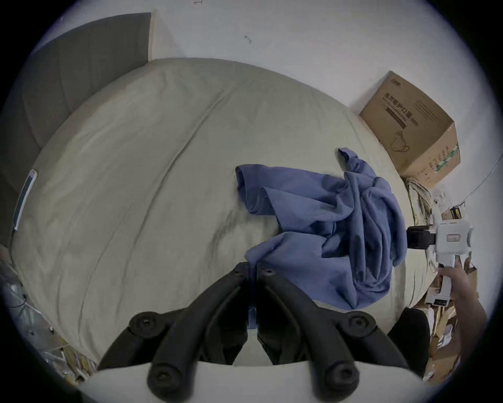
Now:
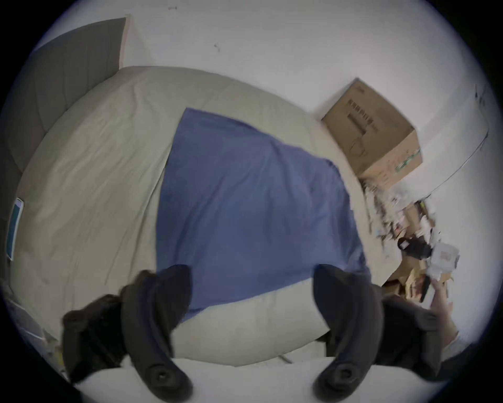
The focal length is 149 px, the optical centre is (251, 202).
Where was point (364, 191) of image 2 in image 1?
[408, 190]
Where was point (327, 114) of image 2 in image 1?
[365, 108]
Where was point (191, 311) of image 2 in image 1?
hidden
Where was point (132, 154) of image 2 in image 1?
[159, 122]
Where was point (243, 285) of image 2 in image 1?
hidden
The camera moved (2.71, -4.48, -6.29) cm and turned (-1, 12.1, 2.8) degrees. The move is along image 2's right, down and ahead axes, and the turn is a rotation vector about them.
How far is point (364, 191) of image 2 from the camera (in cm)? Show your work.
Same point in image 1: (408, 190)
Lens distortion: too large to triangulate
Depth by eye: about 68.8 cm
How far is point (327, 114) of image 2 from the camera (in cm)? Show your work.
Same point in image 1: (365, 108)
Lens distortion: too large to triangulate
Depth by eye: about 96.1 cm
